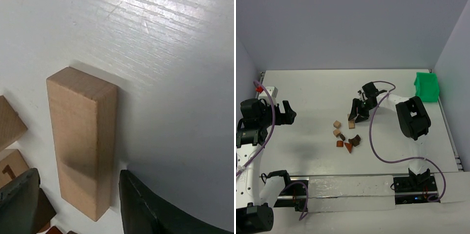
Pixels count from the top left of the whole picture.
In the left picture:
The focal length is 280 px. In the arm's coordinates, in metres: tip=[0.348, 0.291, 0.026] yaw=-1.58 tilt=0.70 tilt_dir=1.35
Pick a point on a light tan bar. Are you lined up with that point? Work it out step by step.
Light tan bar: pixel (81, 135)
Spot straight below the gripper: (79, 174)
Gap right in the picture ≈ 0.002 m
Gap up in the picture ≈ 0.029 m
Picture right, in the arm's axes = (cos(yaw), sin(yaw)) = (cos(-1.58), sin(-1.58)) = (-0.009, -1.000)
Picture up, in the arm's axes = (-sin(yaw), cos(yaw)) = (1.000, -0.009)
Move = gap right · picture right + gap up · picture up = 0.002 · (-0.009, -1.000) + 0.029 · (1.000, -0.009) = (0.029, -0.002) m
Target = tip + move = (0.348, 0.291) + (0.029, -0.002) = (0.377, 0.289) m
Distance to move = √(0.029² + (-0.002)²) = 0.029 m
Lined up (within 0.02 m)? 0.029 ≥ 0.02, so no
